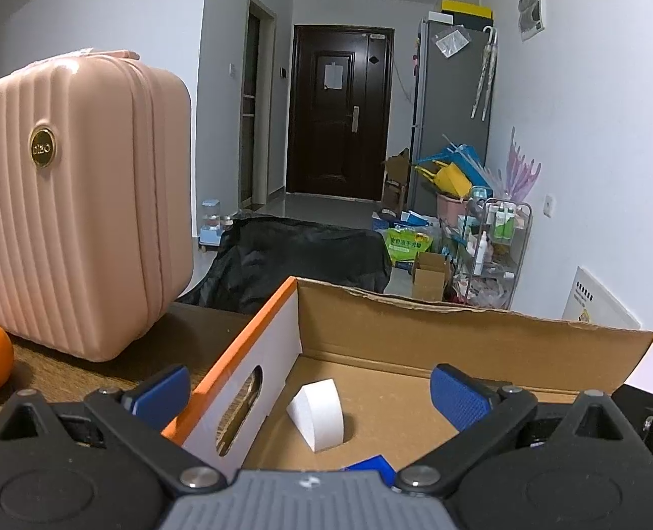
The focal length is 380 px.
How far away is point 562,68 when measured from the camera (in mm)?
1218

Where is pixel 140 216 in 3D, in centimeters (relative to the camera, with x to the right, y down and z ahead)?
(-13.2, -3.6, 24.4)

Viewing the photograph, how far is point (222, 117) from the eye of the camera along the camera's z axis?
2690 mm

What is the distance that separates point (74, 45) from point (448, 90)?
9.430ft

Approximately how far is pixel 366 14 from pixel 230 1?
201.1cm

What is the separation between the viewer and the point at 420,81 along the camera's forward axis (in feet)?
7.822

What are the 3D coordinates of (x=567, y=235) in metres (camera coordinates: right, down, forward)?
(0.917, -0.116, 1.223)

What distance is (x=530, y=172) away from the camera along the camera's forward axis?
5.344 feet

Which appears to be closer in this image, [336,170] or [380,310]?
[380,310]

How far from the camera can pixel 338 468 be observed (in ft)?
0.661

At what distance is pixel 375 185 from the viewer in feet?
14.665

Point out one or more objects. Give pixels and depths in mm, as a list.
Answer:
- box wall [233, 372]: 182 mm

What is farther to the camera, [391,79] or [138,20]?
[391,79]

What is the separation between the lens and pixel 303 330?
297mm

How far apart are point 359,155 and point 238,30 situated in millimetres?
2167

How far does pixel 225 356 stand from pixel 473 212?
73.10 inches

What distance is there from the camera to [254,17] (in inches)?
119.70

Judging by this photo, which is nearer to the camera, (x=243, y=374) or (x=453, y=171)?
(x=243, y=374)
